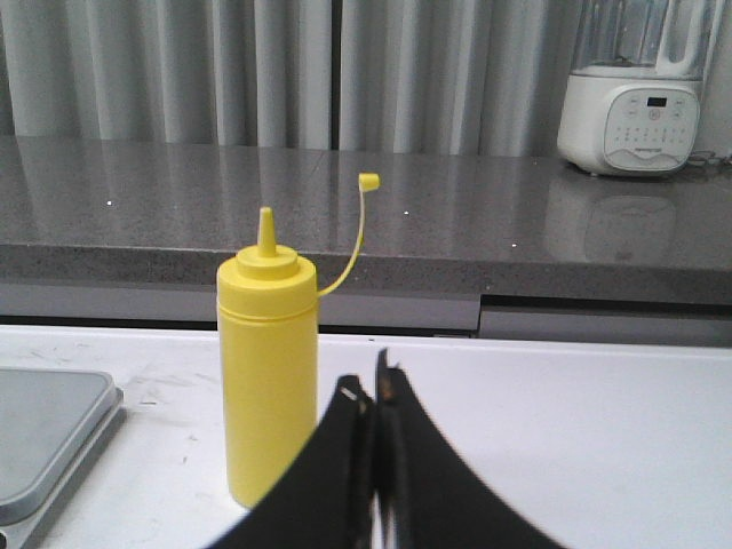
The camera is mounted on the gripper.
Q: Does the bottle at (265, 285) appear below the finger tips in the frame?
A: No.
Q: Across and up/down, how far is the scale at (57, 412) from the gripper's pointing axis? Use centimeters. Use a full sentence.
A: Move the gripper 22.7 centimeters to the left and 17.8 centimeters down.
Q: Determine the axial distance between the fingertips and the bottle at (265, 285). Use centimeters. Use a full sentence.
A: Looking down the gripper's axis, the fingertips are behind the bottle at (265, 285) by 20.4 centimeters.
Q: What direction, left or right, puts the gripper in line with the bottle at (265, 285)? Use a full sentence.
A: To reach the bottle at (265, 285), the hand has to go left.
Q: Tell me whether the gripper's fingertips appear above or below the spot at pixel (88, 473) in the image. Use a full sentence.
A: In the image, the gripper's fingertips are above the spot at pixel (88, 473).
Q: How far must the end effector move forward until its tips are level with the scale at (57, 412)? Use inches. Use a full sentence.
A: Measured along the approach axis, the fingertips are short of the scale at (57, 412) by 9.8 inches.
